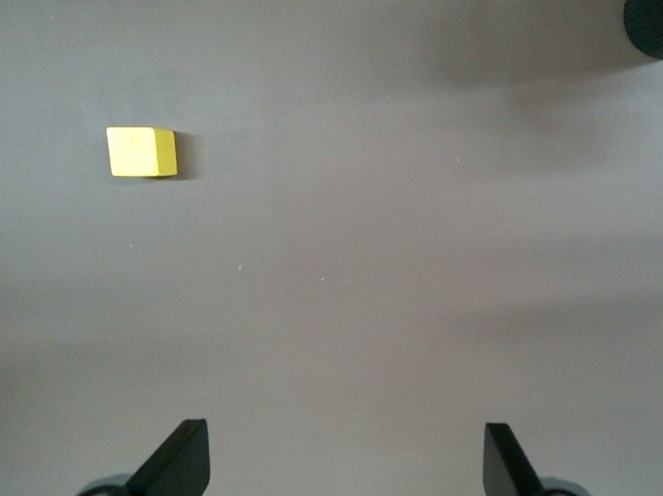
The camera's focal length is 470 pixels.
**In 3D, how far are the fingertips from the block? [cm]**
43.0 centimetres

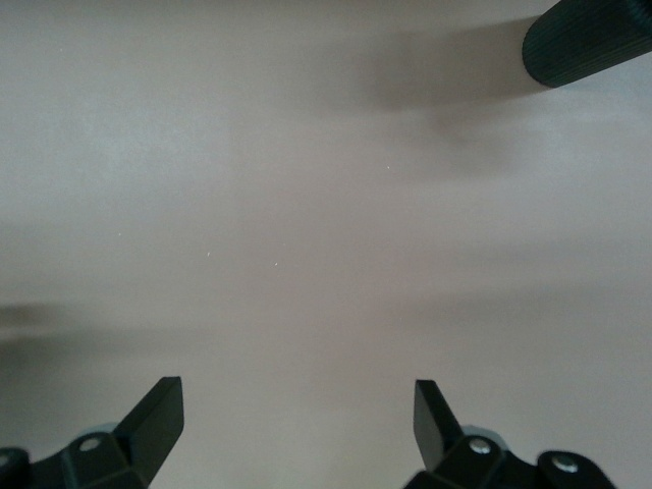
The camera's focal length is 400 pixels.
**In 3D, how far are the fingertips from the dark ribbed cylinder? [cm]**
43.6 centimetres

